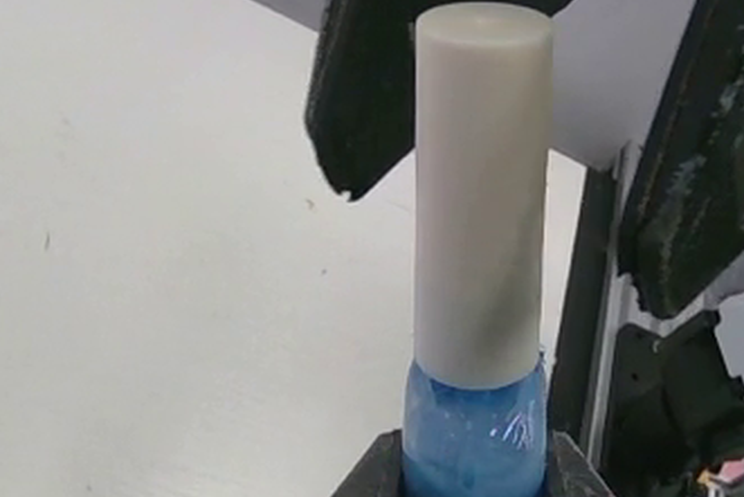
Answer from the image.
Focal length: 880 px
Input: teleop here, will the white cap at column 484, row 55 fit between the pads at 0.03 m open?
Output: yep
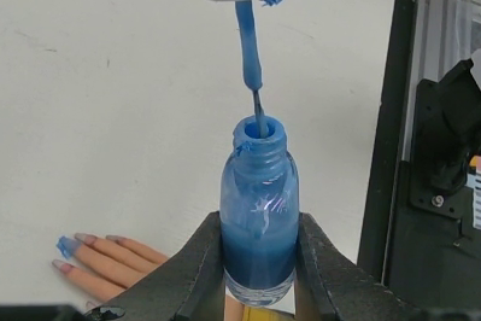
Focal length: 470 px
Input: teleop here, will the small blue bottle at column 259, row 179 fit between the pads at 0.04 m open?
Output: yep
